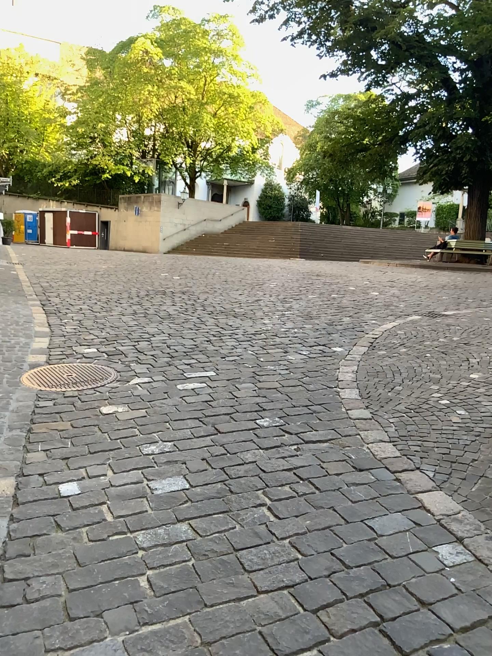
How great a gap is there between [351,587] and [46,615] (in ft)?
3.56

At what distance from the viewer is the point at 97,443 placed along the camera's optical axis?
124 inches

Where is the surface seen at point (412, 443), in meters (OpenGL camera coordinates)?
(1.03, -0.75, -3.36)

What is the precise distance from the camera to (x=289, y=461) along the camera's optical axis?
308 centimetres

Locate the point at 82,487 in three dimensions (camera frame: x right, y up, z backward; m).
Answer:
(-0.79, -0.80, -2.63)

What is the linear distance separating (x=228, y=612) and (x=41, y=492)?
1.15 meters

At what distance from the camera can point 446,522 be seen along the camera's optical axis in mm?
2529

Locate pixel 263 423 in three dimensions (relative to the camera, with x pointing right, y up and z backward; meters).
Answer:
(0.13, -0.68, -3.63)

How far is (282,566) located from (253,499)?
516mm

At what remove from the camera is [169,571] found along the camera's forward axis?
2.06m

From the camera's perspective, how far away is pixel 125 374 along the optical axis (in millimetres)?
4457

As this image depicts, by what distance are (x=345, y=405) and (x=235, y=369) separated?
113 cm

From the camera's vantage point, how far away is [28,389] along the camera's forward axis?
13.0 feet

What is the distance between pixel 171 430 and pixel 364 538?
144cm

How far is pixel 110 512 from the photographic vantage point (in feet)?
7.98

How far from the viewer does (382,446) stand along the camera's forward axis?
3336 millimetres

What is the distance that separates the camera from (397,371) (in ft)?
15.8

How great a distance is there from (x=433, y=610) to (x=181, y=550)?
0.97m
